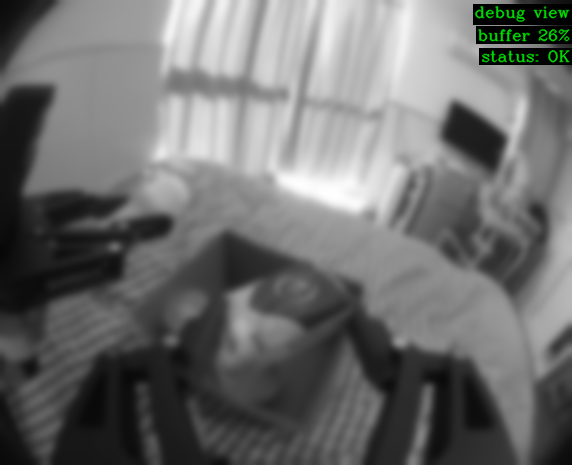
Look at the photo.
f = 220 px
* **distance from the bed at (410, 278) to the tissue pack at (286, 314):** 1.4 feet
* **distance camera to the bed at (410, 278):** 1.3 feet
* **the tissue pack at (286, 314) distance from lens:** 0.3 feet
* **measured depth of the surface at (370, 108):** 5.8 feet
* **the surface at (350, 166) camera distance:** 7.1 feet
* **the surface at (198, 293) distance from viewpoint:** 0.8 feet
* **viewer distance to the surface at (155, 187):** 0.5 feet
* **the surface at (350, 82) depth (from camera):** 5.6 feet
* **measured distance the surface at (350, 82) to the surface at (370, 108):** 1.1 feet
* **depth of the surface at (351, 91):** 5.7 feet
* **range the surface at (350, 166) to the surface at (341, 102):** 2.3 feet
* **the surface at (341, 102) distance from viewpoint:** 6.0 feet
